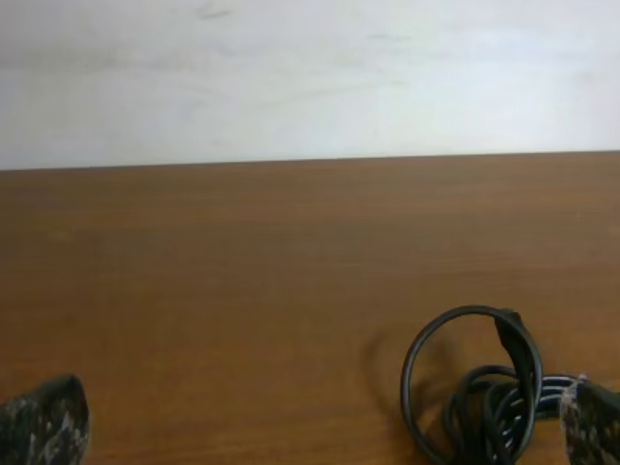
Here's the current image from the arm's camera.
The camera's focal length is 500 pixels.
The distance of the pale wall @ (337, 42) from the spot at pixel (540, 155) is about 30.1 centimeters.
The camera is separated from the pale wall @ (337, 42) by 56.2 centimeters.
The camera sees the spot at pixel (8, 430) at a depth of 7.3 centimeters.
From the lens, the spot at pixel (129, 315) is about 38.0 centimeters away.
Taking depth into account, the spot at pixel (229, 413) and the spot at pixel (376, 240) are 22.2 centimeters apart.
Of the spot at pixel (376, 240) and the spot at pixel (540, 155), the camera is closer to the spot at pixel (376, 240).
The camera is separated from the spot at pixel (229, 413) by 30.2 centimeters.
